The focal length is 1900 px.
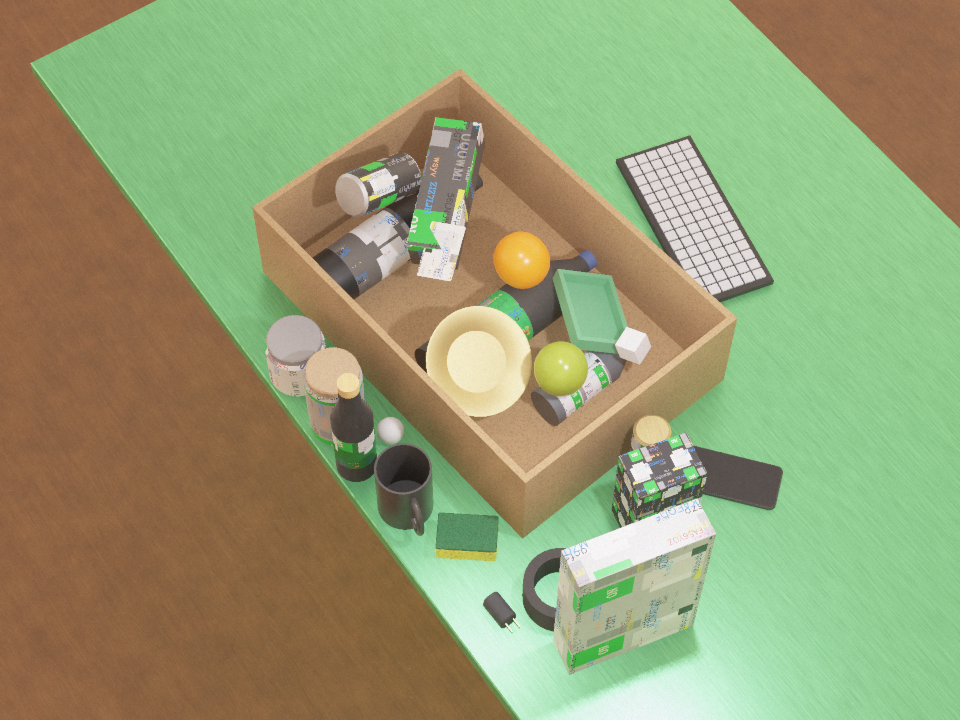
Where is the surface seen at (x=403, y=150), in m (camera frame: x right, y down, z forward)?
(-0.118, -0.324, 2.948)

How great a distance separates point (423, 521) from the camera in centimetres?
270.0

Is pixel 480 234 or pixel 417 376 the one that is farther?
pixel 480 234

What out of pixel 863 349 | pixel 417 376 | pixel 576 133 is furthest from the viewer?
pixel 576 133

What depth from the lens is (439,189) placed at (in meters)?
2.824

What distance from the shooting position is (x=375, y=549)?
144.79 inches

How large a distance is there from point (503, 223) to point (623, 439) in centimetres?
45.5

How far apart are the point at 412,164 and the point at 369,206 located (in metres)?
0.108

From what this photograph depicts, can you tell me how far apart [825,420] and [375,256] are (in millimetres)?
708

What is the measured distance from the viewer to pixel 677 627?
2.605 m

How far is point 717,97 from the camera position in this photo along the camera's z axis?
3.107 meters

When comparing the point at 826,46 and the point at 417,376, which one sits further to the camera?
the point at 826,46

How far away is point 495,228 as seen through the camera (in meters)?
2.967

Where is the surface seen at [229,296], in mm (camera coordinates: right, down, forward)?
(-382, -97, 2904)

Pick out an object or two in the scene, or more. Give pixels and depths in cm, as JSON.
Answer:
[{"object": "sponge", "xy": [467, 536], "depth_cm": 265.6}, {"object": "box", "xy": [657, 479], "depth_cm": 255.9}]

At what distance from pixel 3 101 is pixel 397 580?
4.839 ft

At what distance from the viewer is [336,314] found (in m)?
2.764

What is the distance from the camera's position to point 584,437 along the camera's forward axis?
2.585 m
